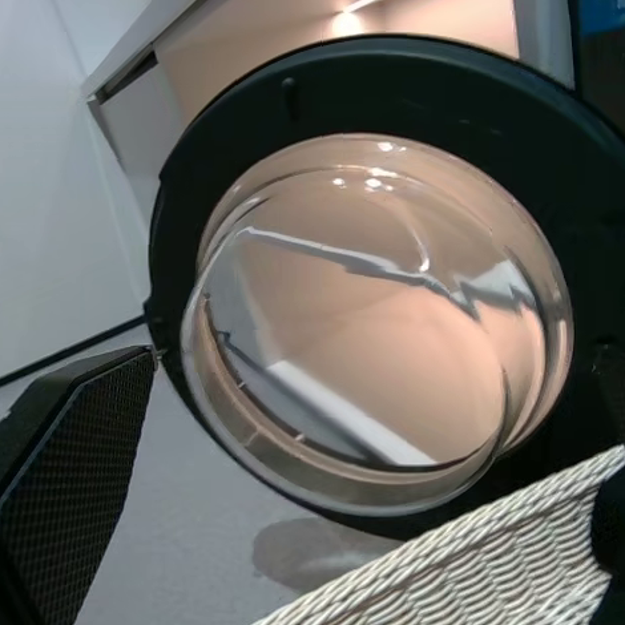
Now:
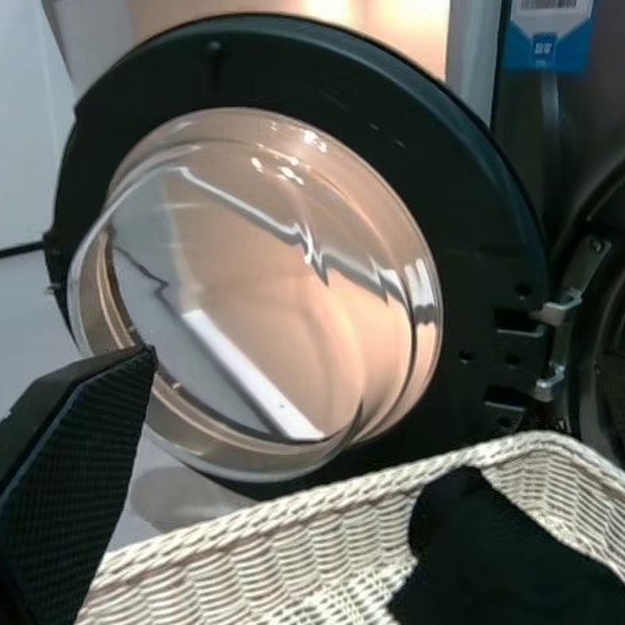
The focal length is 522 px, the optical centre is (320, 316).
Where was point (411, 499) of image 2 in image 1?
[583, 505]
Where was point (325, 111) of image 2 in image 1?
[408, 117]
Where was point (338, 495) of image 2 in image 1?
[505, 511]
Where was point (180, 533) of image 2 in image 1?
[350, 576]
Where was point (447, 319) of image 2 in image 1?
[575, 303]
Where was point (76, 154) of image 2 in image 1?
[166, 219]
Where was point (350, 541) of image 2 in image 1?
[528, 562]
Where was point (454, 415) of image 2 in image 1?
[601, 408]
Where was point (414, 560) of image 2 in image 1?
[603, 575]
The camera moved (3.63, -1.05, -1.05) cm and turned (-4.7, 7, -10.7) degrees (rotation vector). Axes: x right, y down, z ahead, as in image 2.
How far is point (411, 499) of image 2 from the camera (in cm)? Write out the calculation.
Match in image 1: (583, 505)
Lens distortion: small
With the camera's turn undone = (583, 505) rotated by (4.7, -7, 10.7) degrees = (470, 487)
Parallax in x = 470 - 411 = 59 px
Pixels from centre = 470 - 320 = 150 px
Depth = (focal length * move right - pixels from centre * move ahead) / parallax = (522 * 3.63 - 150 * (-1.05)) / 59 = (1894.86 - (-157.5)) / 59 = 2052.36 / 59 = 34.8 cm
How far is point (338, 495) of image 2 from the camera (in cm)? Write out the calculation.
Match in image 1: (505, 511)
Lens distortion: small
With the camera's turn undone = (505, 511) rotated by (4.7, -7, 10.7) degrees = (399, 482)
Parallax in x = 399 - 338 = 61 px
Pixels from centre = 399 - 320 = 79 px
Depth = (focal length * move right - pixels from centre * move ahead) / parallax = (522 * 3.63 - 79 * (-1.05)) / 61 = (1894.86 - (-82.95)) / 61 = 1977.81 / 61 = 32.4 cm
